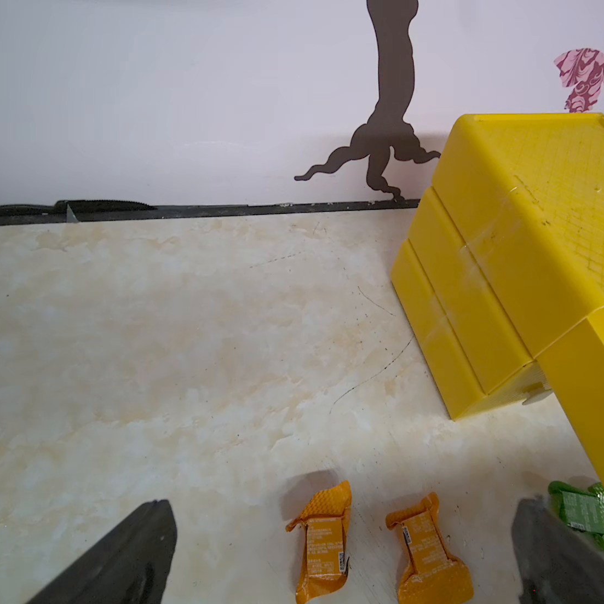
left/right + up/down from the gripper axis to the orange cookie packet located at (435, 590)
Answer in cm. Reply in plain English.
In the gripper's frame, pointing the fingers straight at the orange cookie packet located at (435, 590) calls for a shift of 9 cm to the right and 26 cm down.
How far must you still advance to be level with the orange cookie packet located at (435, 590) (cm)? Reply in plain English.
The axial distance from the jaws to the orange cookie packet located at (435, 590) is 12 cm.
